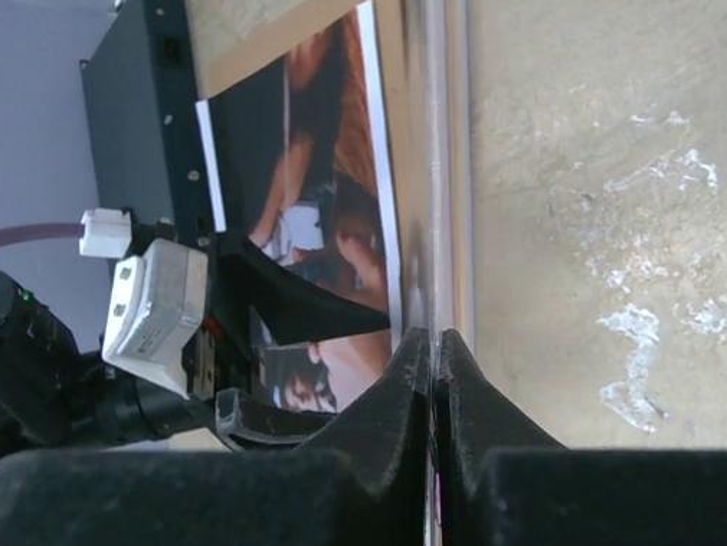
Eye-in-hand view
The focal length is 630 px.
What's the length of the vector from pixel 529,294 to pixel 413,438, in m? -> ~0.265 metres
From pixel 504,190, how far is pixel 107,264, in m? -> ~0.721 metres
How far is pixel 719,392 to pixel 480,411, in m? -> ~0.211 metres
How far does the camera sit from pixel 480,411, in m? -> ~0.090 metres
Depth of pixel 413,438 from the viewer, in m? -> ~0.082 metres
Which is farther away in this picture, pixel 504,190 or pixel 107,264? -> Pixel 107,264
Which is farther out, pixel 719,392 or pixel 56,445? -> Pixel 56,445
